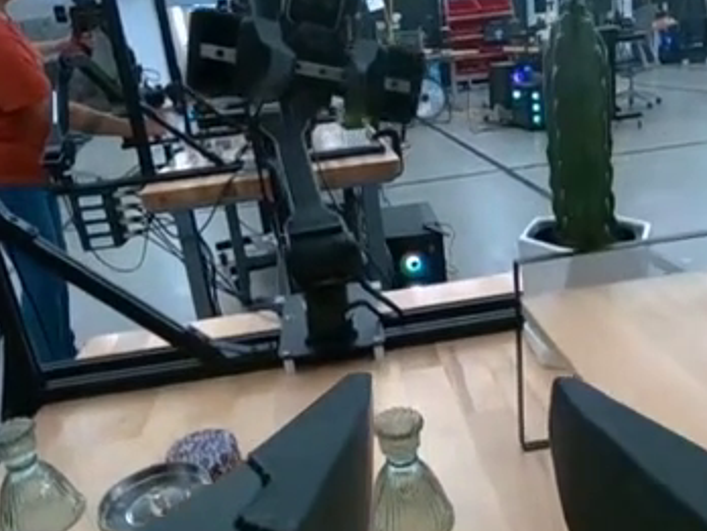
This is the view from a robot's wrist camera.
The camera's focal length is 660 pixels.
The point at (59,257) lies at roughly 29 in from the camera.
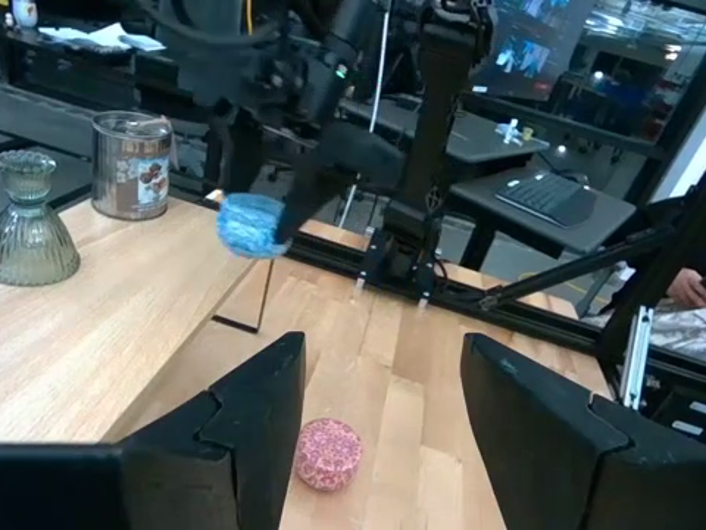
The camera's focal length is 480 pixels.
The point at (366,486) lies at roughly 18 in from the camera.
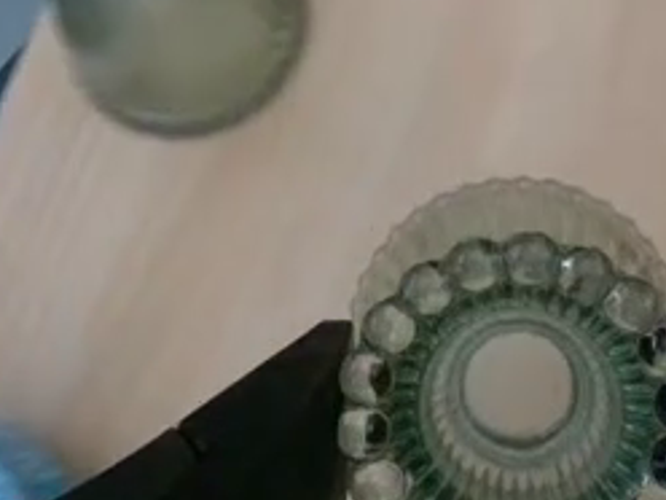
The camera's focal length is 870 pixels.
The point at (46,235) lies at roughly 10 in from the camera.
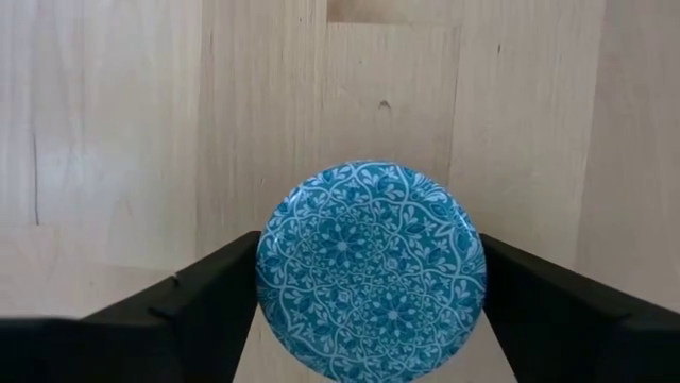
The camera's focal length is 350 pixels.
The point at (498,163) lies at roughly 5 in from the camera.
